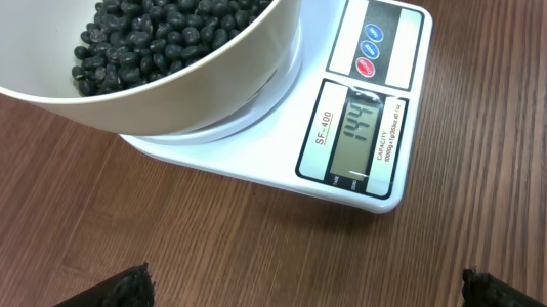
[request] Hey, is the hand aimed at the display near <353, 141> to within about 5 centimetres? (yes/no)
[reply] yes
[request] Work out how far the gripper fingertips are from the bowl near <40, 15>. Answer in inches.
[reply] about 8.8 inches
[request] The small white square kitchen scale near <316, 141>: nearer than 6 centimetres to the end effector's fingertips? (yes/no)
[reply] no
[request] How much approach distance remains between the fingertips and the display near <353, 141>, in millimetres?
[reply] about 115 millimetres
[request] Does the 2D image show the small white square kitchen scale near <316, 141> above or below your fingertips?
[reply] above
